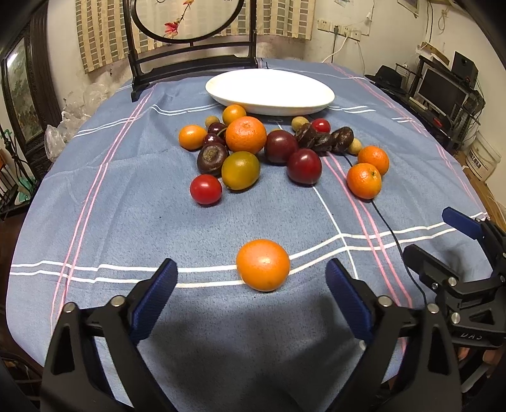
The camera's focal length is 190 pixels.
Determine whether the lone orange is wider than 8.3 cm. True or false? False
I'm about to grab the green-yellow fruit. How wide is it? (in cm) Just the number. 4.1
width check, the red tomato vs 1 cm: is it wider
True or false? True
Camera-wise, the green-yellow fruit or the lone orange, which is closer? lone orange
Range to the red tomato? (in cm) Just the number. 17.5
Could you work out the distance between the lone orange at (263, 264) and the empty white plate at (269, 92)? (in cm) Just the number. 37.4
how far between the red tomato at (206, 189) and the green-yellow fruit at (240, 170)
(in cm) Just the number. 3.7
